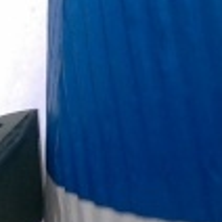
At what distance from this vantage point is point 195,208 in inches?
2.81

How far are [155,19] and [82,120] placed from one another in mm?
21

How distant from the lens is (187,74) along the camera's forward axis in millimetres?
69

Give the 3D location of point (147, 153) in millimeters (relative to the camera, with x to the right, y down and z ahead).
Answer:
(6, 7, 73)

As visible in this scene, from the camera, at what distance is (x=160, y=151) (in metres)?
0.07

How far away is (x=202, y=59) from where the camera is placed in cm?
6.8

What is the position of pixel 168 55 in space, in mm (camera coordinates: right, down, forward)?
(9, -8, 70)

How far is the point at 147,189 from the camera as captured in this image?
0.07 metres

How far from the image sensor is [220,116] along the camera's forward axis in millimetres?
69

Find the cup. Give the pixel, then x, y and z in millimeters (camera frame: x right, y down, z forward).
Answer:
[216,93], at (16, -3, 69)

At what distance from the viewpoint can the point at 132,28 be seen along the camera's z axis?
2.79 inches

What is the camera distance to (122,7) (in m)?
0.07

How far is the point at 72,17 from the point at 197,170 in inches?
1.27
